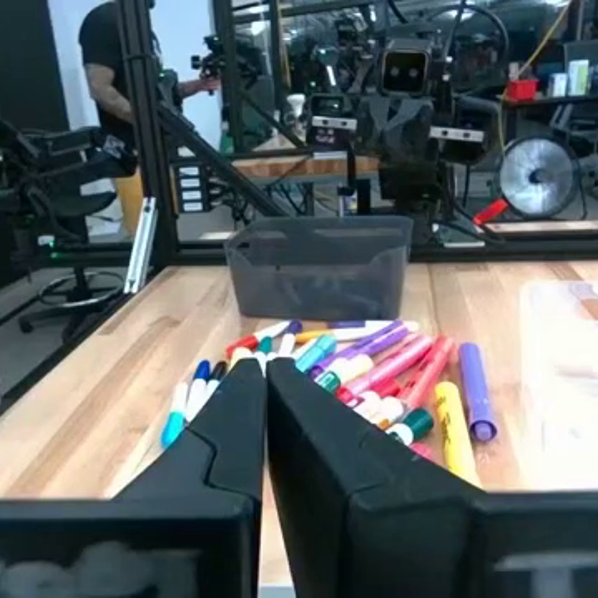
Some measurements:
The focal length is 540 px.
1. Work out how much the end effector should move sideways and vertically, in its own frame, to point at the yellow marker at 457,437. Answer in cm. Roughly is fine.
The in-plane displacement from the gripper axis to the yellow marker at 457,437 amounts to 15 cm to the right and 16 cm down.
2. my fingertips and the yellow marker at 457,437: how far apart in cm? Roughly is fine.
I'd put it at 31 cm.
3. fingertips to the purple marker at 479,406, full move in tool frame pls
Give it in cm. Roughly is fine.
The purple marker at 479,406 is 17 cm to the right, 15 cm down and 23 cm forward.
